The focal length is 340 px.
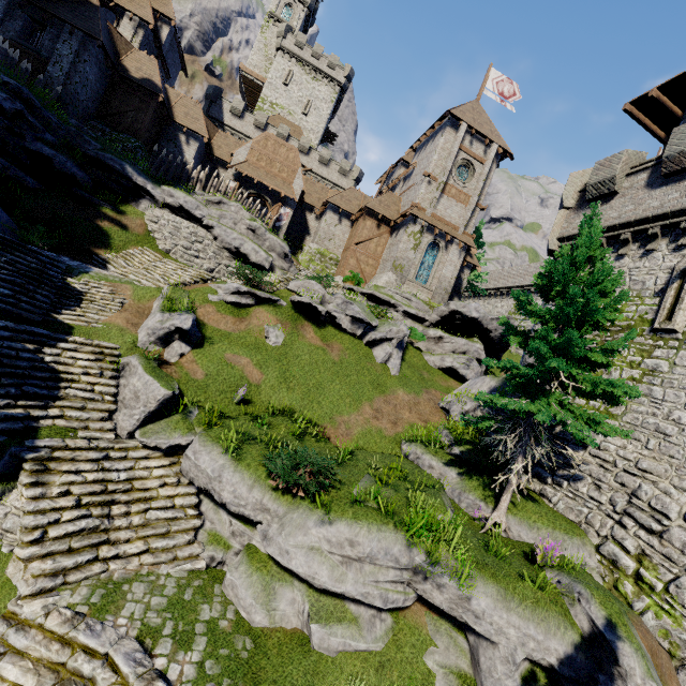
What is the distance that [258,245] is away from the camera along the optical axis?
2320 cm

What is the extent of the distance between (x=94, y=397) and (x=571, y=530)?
599 inches

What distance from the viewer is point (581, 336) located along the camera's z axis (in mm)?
10648

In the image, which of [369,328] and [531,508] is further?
[369,328]

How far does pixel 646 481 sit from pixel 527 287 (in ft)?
97.0

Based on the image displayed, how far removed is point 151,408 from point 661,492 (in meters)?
15.3

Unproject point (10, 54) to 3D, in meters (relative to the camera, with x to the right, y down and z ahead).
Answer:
(-16.98, -14.74, 17.50)

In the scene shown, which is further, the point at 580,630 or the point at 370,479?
the point at 370,479

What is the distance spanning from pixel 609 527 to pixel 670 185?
40.6ft

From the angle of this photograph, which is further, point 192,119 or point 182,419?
point 192,119

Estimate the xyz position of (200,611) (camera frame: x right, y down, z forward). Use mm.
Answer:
(-3149, 5954, 7605)

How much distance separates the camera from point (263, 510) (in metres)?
8.90

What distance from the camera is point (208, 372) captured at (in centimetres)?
1360

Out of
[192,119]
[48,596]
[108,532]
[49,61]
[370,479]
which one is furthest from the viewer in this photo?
[192,119]

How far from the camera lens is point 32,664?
5.90 meters

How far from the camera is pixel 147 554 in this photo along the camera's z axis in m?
8.45

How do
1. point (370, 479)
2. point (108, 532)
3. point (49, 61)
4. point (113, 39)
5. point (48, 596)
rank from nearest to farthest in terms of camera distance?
point (48, 596) < point (108, 532) < point (370, 479) < point (49, 61) < point (113, 39)

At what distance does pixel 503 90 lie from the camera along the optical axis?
3309cm

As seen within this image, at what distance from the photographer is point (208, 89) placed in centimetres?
4188

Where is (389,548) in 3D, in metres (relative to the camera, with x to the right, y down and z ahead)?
(1.06, 4.66, 7.79)

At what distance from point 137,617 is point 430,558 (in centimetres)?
611

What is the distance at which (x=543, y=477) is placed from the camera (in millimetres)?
12672

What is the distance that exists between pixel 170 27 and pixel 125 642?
42877 mm
